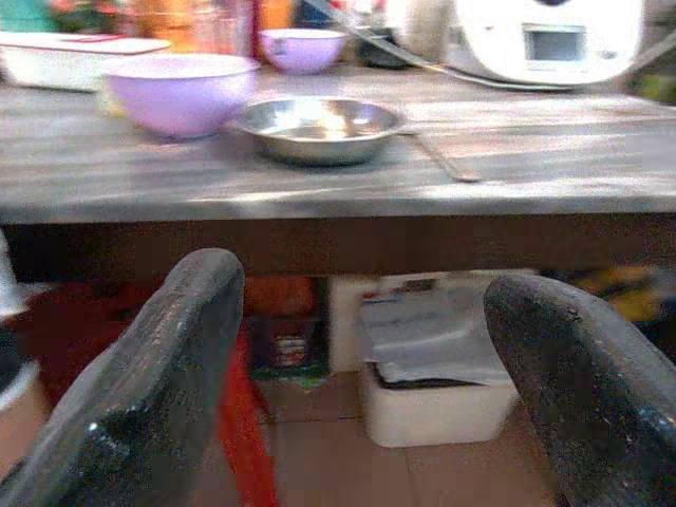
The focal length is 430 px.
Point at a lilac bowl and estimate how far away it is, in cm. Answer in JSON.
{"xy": [182, 95], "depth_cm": 37.1}
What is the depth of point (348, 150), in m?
0.344
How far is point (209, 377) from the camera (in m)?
0.078
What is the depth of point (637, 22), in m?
0.692
